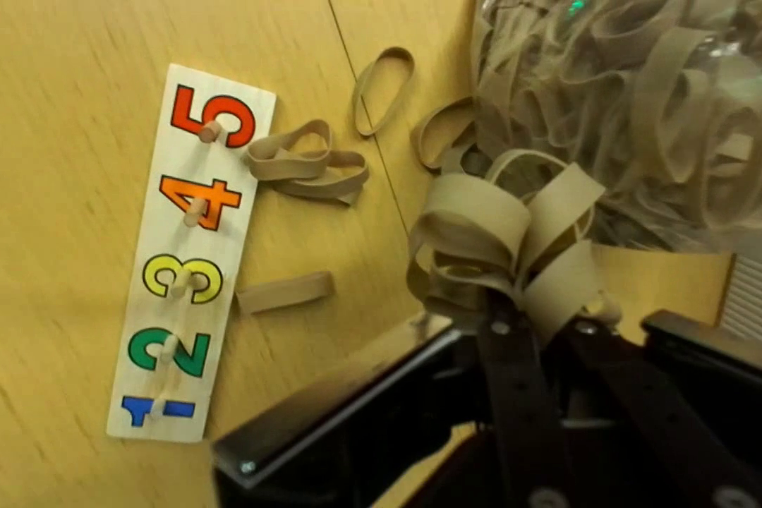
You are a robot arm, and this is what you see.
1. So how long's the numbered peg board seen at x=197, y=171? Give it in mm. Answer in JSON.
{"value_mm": 214}
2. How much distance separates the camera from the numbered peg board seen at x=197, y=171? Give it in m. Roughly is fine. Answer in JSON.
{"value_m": 0.28}
